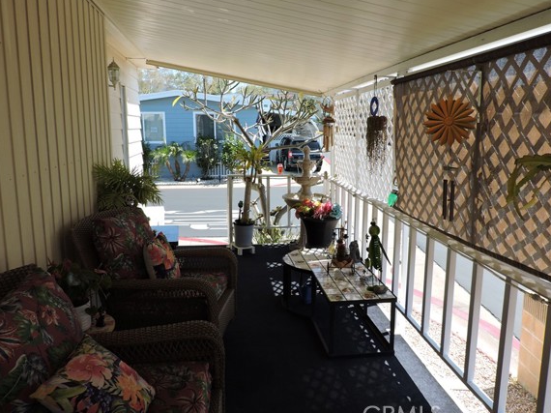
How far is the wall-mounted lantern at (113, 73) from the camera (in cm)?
446.9
